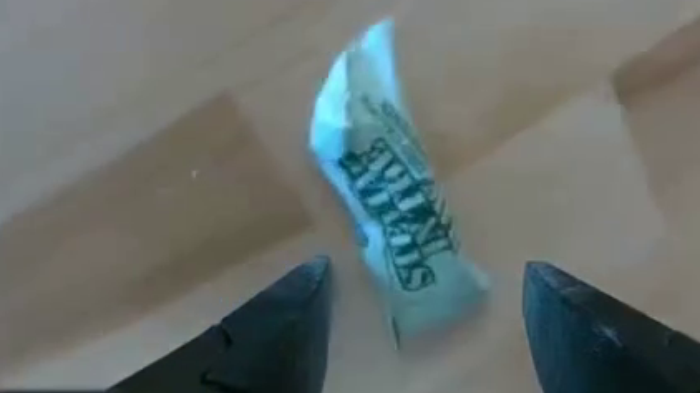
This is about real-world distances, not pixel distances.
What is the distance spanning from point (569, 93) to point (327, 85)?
0.05 m

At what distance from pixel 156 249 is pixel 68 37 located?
1.60 inches

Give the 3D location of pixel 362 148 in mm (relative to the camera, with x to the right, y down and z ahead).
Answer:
(2, -9, 101)

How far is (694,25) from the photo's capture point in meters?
0.12

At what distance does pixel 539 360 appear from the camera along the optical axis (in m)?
0.10

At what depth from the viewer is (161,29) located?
3.74 inches

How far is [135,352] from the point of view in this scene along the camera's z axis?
0.11 metres

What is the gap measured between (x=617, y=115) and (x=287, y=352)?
9.1 centimetres

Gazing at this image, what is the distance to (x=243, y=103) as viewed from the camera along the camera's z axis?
0.337 feet

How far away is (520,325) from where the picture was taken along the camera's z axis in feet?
0.42

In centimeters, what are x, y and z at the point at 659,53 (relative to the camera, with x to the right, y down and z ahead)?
(7.1, -3.3, 11.8)

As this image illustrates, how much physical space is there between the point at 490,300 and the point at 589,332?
44 mm

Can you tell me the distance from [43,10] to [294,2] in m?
0.04

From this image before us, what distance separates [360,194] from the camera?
0.10 metres

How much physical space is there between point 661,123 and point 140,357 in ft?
0.41

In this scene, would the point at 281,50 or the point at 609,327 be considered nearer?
the point at 609,327

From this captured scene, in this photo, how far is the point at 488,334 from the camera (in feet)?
0.42

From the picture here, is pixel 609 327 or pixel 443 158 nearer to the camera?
pixel 609 327

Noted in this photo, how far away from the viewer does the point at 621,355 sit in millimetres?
72

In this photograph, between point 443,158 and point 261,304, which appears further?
point 443,158

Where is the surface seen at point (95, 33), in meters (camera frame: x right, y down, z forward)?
(-0.043, -0.028, 0.094)
